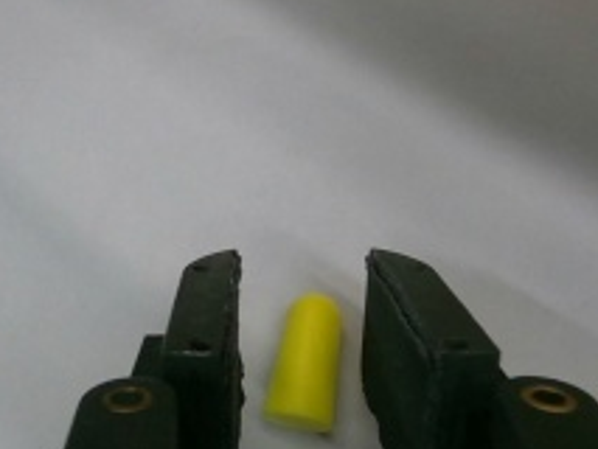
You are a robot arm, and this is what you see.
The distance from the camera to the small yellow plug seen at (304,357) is 10.9 cm.
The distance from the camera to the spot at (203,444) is 7.1 cm.
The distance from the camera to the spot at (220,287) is 8.6 cm.
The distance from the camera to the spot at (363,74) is 14.8 cm.
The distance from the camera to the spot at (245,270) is 12.6 cm.
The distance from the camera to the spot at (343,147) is 13.8 cm.
